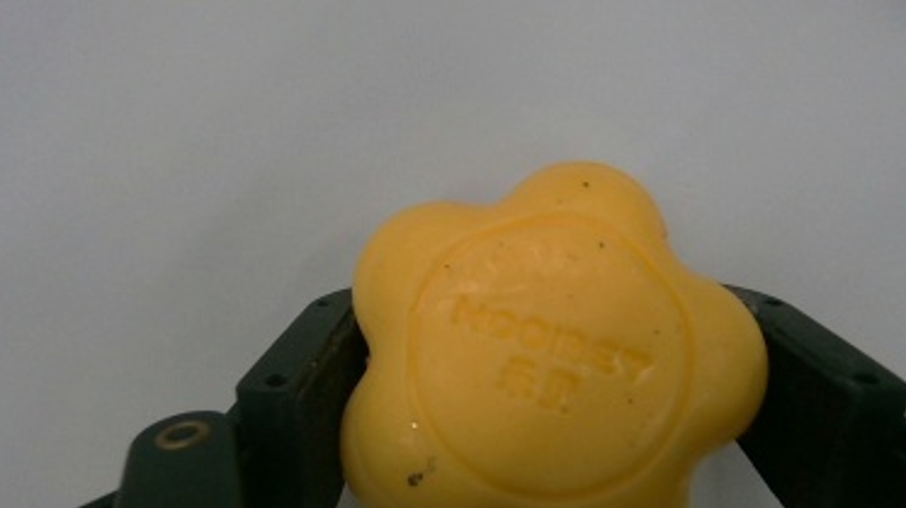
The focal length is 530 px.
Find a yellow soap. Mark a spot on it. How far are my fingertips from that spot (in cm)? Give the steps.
Where the fingertips would meet: at (530, 327), depth ≈ 11.4 cm
Yellow soap: at (567, 373), depth ≈ 6.1 cm
Forward = object depth − fingertip depth = 6.1 − 11.4 = -5.3 cm
Right of the fingertips ≈ 0.0 cm
Down from the fingertips ≈ 0.2 cm
Distance = √(forward² + right² + down²) = √((-5.3)² + 0.0² + 0.2²) = 5.3 cm
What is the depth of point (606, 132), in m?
0.119
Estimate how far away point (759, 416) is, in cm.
8.0
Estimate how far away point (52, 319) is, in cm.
11.0
